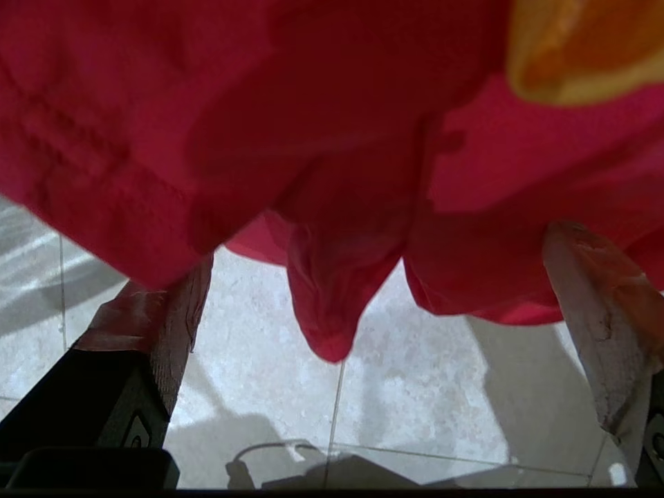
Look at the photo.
<question>Depth estimate for the spot at pixel (224, 263), please. Use inches.</question>
<answer>19.9 inches</answer>
<question>Estimate the camera's range to the spot at pixel (0, 334). Use inches.</question>
<answer>21.8 inches</answer>
<question>In this picture, how far from the camera is the spot at pixel (588, 447)? Use inches.</question>
<answer>21.0 inches</answer>
<question>how far the spot at pixel (268, 321) from the spot at pixel (358, 379)
Use inches.</question>
<answer>5.0 inches</answer>
<question>How much distance separates the camera from the spot at pixel (28, 254)? Use inches.</question>
<answer>20.5 inches</answer>
